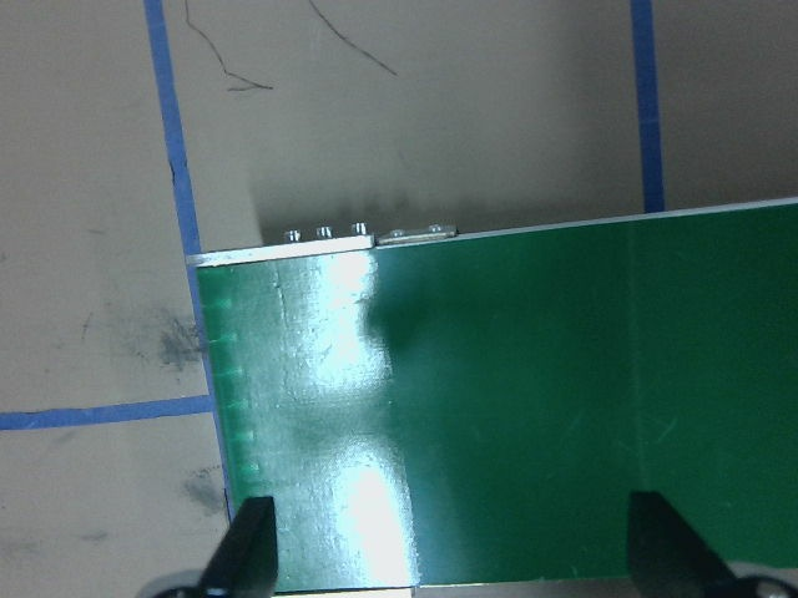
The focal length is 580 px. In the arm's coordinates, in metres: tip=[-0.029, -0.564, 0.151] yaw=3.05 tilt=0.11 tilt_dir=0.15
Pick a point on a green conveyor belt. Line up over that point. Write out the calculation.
Green conveyor belt: pixel (450, 410)
Going straight down, the gripper lands at: (452, 411)
Error right in the picture ≈ 0.000 m
Error up in the picture ≈ 0.001 m
Picture right, in the arm's axes = (cos(yaw), sin(yaw)) = (cos(3.05), sin(3.05)) = (-0.996, 0.091)
Picture up, in the arm's axes = (-sin(yaw), cos(yaw)) = (-0.091, -0.996)
Move = error right × picture right + error up × picture up = 0.000 × (-0.996, 0.091) + 0.001 × (-0.091, -0.996) = (0.000, -0.001) m
Target = tip + move = (-0.029, -0.564) + (0.000, -0.001) = (-0.029, -0.565) m
Distance to move = √(0.000² + (-0.001)²) = 0.001 m
Lined up already (within 0.02 m)? 0.001 < 0.02, so yes
